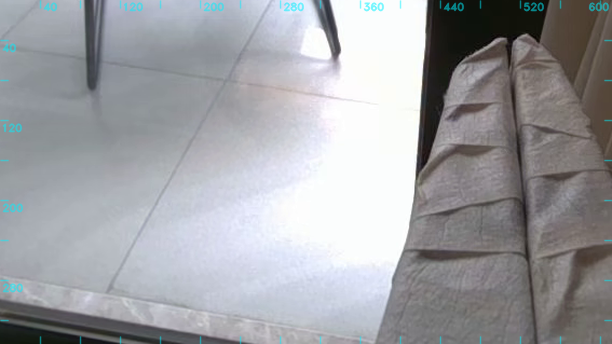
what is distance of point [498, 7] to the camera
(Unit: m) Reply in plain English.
Point [498, 7] sits about 0.548 m away.
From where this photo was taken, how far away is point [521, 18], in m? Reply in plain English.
0.547 m or so.
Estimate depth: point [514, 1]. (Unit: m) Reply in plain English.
It's 0.538 m away.
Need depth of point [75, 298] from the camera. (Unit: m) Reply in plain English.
Around 1.366 m.
